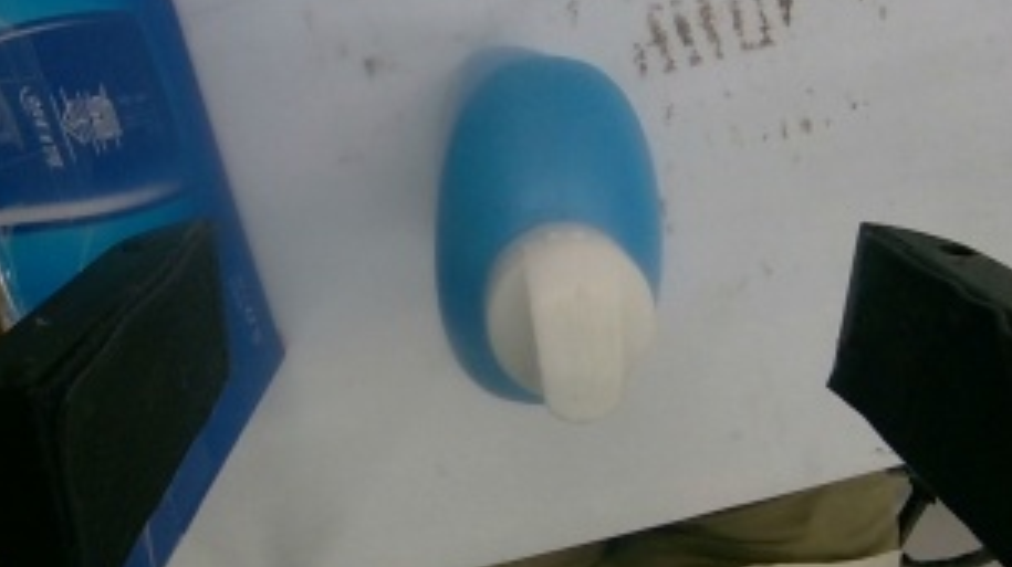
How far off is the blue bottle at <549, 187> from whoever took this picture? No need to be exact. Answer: 157 mm.
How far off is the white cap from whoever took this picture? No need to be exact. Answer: 134 mm.
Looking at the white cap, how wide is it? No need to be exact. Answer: 30 mm.
